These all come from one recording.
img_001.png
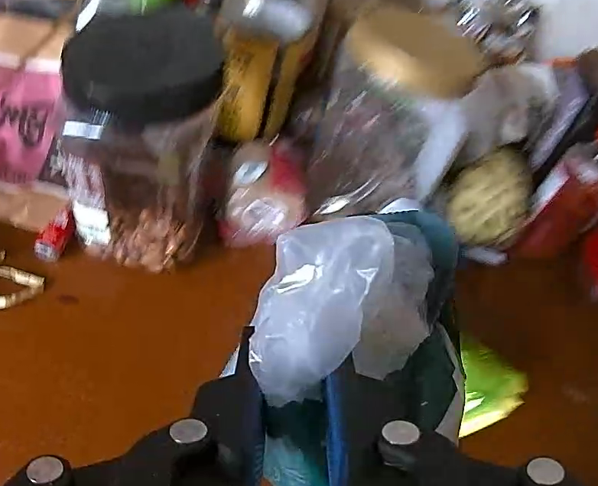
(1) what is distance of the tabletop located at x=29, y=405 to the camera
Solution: 9.4 inches
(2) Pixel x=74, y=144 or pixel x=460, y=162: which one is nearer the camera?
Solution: pixel x=74, y=144
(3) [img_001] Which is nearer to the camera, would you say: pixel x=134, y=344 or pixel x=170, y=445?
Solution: pixel x=170, y=445
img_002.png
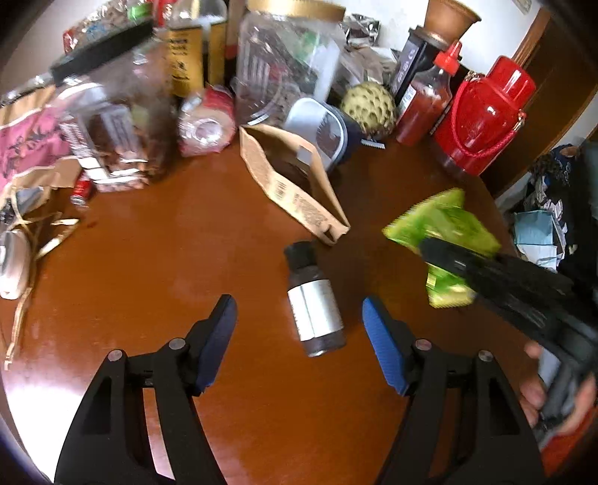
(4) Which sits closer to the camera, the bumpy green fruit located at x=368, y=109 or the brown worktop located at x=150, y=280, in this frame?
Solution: the brown worktop
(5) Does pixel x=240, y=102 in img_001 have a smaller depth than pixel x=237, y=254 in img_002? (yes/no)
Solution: no
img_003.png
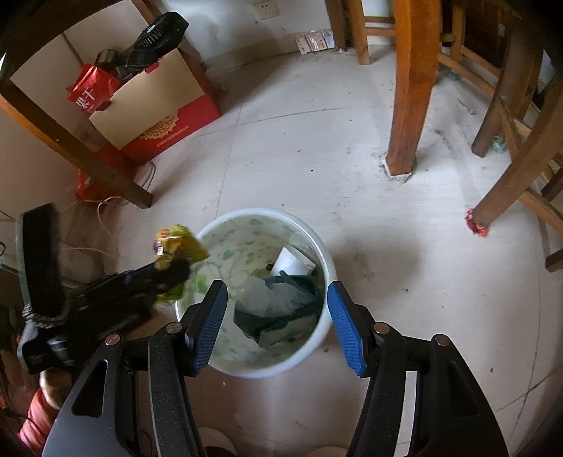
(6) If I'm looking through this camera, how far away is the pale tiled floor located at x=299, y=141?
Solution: 19.3 inches
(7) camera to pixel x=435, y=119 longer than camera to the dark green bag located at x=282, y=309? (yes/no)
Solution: yes
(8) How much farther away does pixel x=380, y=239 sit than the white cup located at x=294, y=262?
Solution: 2.8 inches
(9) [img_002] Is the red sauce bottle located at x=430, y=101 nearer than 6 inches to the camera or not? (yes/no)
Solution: no
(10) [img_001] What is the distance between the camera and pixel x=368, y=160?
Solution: 12.3 inches
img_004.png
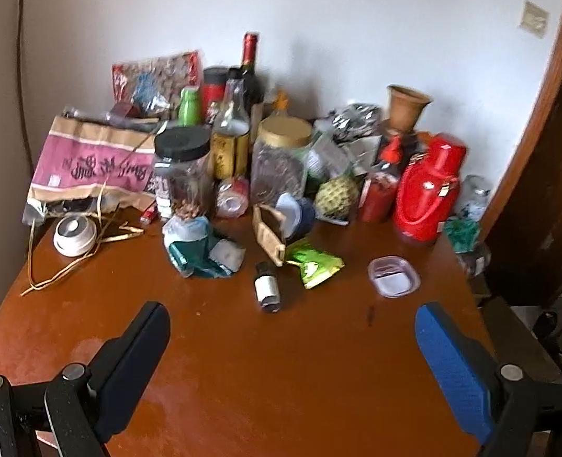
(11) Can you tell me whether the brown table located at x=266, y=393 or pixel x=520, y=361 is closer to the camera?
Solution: the brown table located at x=266, y=393
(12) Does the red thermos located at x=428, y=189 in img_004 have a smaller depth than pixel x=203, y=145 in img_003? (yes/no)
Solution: yes
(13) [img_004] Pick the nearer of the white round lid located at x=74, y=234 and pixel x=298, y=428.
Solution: pixel x=298, y=428
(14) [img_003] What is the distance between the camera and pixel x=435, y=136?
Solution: 15.3 inches
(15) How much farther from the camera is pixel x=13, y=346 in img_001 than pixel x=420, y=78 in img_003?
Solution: 3.3 inches
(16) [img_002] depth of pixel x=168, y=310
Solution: 5.6 inches
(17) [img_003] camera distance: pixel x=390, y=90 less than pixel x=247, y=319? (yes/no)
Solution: no
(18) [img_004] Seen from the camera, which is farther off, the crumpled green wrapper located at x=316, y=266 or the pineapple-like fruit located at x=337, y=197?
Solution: the pineapple-like fruit
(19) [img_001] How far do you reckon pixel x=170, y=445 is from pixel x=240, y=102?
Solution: 12.0 inches
